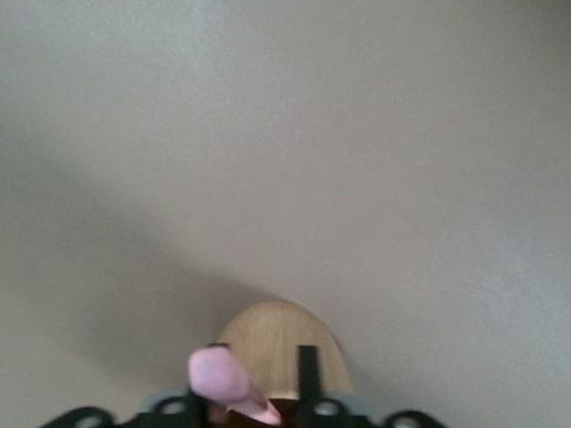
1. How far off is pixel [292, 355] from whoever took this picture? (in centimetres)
22.0 cm
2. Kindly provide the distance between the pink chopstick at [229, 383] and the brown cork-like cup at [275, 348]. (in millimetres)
102 mm
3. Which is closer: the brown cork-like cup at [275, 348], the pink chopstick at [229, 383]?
the pink chopstick
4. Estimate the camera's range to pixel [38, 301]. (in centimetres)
28.8 cm
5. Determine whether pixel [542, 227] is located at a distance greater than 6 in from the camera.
yes
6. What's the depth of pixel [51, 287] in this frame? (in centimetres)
28.8 cm
